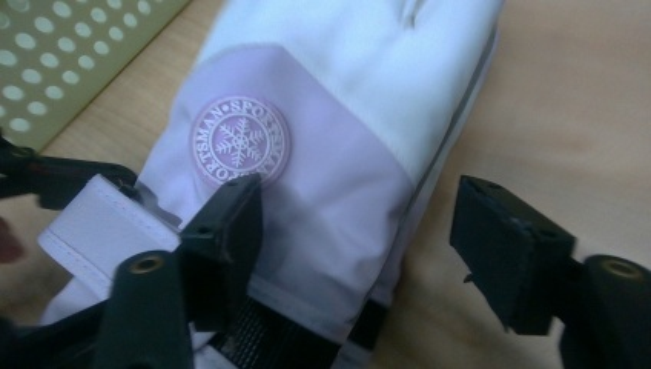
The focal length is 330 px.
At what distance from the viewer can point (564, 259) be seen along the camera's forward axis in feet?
0.214

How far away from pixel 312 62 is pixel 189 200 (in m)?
0.058

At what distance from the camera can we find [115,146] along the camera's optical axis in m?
0.219

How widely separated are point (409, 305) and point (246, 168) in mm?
82

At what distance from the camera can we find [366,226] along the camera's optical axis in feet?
0.311

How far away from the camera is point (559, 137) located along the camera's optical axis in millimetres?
144

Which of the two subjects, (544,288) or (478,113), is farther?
(478,113)

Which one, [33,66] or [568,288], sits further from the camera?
[33,66]

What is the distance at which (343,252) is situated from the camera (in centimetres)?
9.3

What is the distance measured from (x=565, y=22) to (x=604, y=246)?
12.0cm

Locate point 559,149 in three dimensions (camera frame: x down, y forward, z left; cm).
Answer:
(-1.5, 14.1, -10.1)

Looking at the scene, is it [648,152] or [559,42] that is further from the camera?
[559,42]

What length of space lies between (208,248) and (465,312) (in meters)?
0.100

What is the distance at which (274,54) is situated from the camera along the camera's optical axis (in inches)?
4.18

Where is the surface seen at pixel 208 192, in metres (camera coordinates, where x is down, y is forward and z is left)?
(0.002, 0.098, 0.034)

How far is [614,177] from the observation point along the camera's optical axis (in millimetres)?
130

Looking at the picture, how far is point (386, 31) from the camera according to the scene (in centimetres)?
10.6
